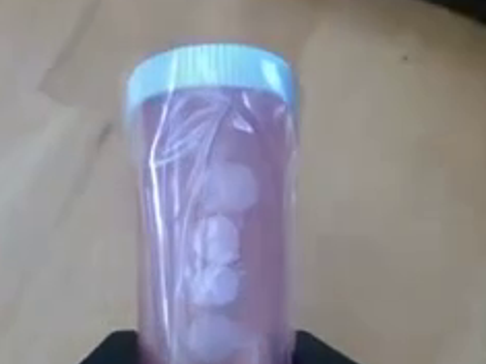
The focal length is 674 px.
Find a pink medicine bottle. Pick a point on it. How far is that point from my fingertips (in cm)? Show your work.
Where the fingertips would meet: at (216, 353), depth ≈ 10.9 cm
Pink medicine bottle: at (212, 263), depth ≈ 9.4 cm
Ahead = object depth - fingertip depth = 9.4 - 10.9 = -1.5 cm
Right of the fingertips ≈ -0.2 cm
Down from the fingertips ≈ -1.5 cm
Distance = √(ahead² + right² + down²) = √((-1.5)² + (-0.2)² + (-1.5)²) = 2.1 cm
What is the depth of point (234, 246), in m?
0.094
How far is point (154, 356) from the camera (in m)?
0.095
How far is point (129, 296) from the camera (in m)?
0.130
